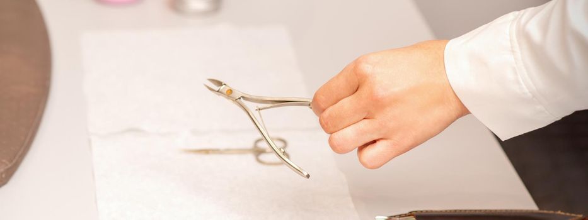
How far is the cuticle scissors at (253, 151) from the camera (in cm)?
100.5
